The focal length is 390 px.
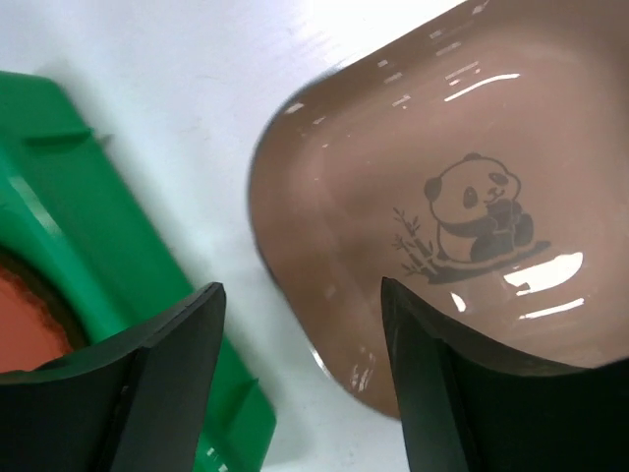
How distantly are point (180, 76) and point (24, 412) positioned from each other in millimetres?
156

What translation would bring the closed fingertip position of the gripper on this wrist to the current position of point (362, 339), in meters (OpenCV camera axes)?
(0.028, 0.031, 0.043)

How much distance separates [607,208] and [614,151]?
2.2cm

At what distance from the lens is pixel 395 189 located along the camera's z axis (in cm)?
16.5

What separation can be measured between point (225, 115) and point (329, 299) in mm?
97

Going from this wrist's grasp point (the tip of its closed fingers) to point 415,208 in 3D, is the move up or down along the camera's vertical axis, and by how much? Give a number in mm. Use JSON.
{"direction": "up", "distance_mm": 32}

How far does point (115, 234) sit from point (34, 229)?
0.034m

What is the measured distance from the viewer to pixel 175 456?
0.097m

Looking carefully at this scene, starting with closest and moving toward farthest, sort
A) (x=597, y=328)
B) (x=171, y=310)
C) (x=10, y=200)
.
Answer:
(x=171, y=310)
(x=10, y=200)
(x=597, y=328)

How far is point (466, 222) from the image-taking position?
0.162 meters

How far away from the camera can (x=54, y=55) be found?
0.183 meters

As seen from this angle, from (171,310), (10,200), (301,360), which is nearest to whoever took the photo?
(171,310)

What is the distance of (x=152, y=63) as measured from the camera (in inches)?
6.80

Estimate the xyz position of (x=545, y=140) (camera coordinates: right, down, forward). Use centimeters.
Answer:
(8.6, -3.7, 14.5)

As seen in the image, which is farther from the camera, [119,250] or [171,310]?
[119,250]

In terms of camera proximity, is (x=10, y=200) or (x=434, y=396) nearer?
(x=434, y=396)

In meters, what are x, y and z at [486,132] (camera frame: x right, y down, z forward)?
(0.066, -0.041, 0.149)

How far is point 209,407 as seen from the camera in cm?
17.0

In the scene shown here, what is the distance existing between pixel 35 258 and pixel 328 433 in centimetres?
20.0

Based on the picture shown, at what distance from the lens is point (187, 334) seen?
0.105m

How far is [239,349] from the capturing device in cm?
21.5

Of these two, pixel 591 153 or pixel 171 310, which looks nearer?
pixel 171 310

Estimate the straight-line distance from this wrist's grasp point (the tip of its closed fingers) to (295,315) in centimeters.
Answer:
5.2

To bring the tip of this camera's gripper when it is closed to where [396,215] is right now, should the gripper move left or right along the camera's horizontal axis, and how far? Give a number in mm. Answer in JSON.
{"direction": "right", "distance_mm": 40}

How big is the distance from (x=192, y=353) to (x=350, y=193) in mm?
95

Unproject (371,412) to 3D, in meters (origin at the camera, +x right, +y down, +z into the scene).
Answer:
(0.029, 0.093, 0.208)

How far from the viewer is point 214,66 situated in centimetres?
16.6
